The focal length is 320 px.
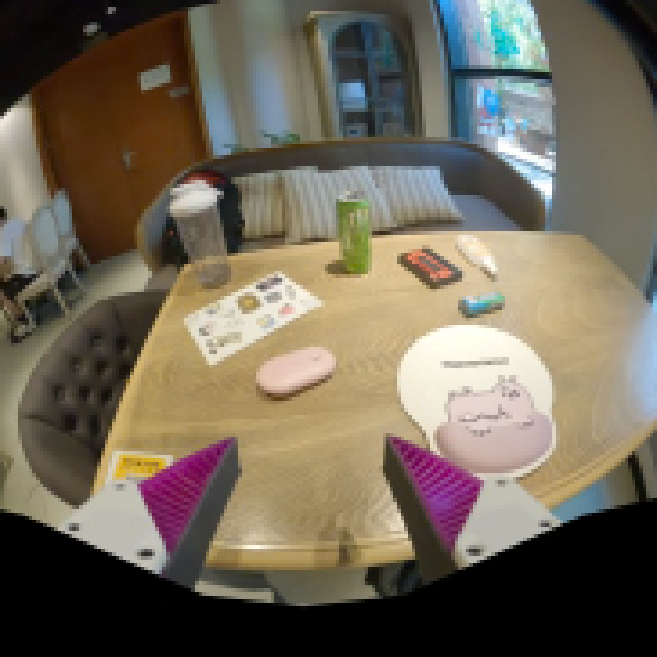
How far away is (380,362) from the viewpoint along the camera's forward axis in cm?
42.3

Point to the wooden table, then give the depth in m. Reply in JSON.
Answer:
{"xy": [153, 406], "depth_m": 0.392}

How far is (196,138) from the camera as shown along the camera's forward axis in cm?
240.9

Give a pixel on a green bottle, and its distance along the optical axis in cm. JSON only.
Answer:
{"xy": [351, 236], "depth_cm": 54.3}

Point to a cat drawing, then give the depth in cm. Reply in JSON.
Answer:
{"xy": [478, 398], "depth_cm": 35.4}

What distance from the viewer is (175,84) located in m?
1.988

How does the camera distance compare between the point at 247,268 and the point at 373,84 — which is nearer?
the point at 247,268

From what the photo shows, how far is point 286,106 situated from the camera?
91.47 inches

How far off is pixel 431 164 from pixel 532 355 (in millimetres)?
1360

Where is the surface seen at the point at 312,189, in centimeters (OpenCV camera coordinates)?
(-6.3, -60.3, 128.1)

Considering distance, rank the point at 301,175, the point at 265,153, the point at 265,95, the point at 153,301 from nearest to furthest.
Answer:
the point at 153,301 < the point at 301,175 < the point at 265,153 < the point at 265,95

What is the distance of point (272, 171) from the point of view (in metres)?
1.448

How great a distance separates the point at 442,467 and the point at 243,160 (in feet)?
5.515

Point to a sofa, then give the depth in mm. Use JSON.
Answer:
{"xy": [333, 153], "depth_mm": 1417}

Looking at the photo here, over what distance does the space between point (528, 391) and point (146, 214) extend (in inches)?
57.83

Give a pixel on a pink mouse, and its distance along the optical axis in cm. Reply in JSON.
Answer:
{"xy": [297, 373], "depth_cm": 40.2}

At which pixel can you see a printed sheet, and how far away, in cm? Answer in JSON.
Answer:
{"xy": [250, 312], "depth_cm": 53.5}

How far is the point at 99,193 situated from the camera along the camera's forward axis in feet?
7.845

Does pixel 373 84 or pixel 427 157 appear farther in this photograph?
pixel 373 84

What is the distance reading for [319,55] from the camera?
1.792 metres

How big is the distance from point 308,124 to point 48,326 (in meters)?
3.002

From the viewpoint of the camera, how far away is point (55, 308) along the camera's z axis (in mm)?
2141

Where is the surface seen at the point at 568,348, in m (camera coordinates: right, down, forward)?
(0.390, 0.035, 0.395)
